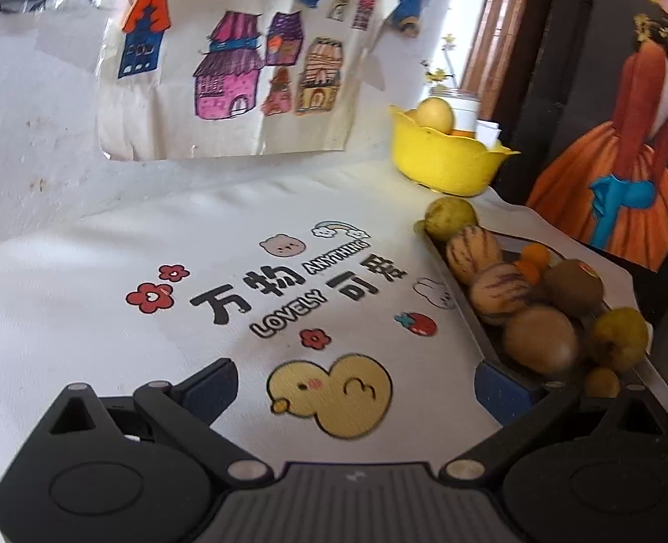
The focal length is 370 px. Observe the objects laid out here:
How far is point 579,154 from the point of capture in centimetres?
75.4

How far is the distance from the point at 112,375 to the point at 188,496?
5.57 inches

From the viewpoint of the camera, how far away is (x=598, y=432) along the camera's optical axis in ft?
0.197

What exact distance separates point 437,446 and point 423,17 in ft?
2.097

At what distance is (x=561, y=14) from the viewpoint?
23.14 inches

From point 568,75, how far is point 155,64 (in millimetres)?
865

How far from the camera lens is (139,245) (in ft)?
0.838

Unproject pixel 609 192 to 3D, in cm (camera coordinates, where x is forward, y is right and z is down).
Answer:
(78.3, 73.9, -21.6)

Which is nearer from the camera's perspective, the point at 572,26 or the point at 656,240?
the point at 572,26

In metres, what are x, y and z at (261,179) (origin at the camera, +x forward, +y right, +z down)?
(0.425, -0.086, -0.108)

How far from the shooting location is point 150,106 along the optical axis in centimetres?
26.8

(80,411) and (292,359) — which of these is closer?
(80,411)

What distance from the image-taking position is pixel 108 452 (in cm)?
5.6

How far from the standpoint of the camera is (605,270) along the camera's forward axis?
46.7 cm

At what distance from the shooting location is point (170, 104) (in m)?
0.284

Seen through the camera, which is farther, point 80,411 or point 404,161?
point 404,161

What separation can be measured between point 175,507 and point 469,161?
528mm

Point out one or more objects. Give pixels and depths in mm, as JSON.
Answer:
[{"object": "white mat", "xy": [77, 306], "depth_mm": 187}, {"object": "duck", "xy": [333, 393], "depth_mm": 187}, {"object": "smooth yellow fruit", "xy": [434, 115], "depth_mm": 457}, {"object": "yellow bowl", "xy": [441, 163], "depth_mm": 498}, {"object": "fuzzy brown kiwi", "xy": [574, 288], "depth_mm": 291}, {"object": "metal tray", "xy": [651, 376], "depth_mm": 230}]
